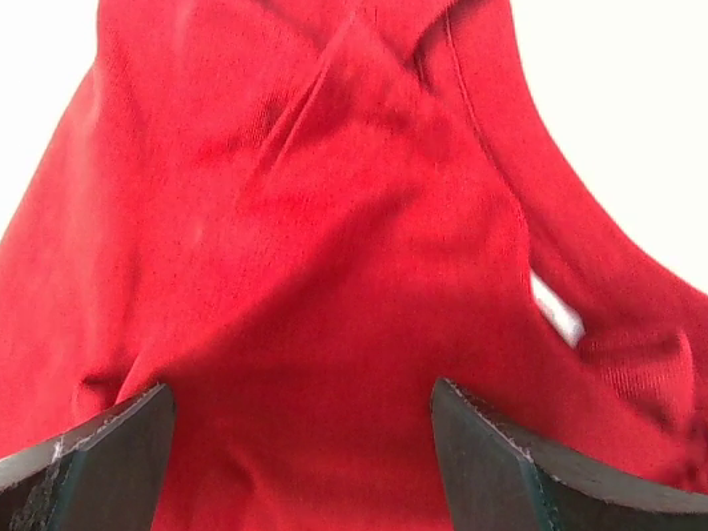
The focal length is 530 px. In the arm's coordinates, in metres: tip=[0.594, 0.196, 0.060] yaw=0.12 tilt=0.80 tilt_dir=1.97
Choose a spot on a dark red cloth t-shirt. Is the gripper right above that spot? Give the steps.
Dark red cloth t-shirt: at (318, 333)
Going straight down, the gripper lands at: (302, 391)
Offset right in the image ~ 0.005 m
Offset up in the image ~ 0.018 m
Image right, in the arm's axes = (cos(yaw), sin(yaw)) = (cos(0.12), sin(0.12)) = (0.993, 0.120)
Image up, in the arm's axes = (-sin(yaw), cos(yaw)) = (-0.120, 0.993)
Move = offset right * image right + offset up * image up = 0.005 * (0.993, 0.120) + 0.018 * (-0.120, 0.993) = (0.003, 0.018) m
Goal = tip + move = (0.594, 0.196) + (0.003, 0.018) = (0.597, 0.214) m
Length of the move = sqrt(0.003**2 + 0.018**2) = 0.018 m
Lined up (within 0.02 m)? 0.018 < 0.02, so yes
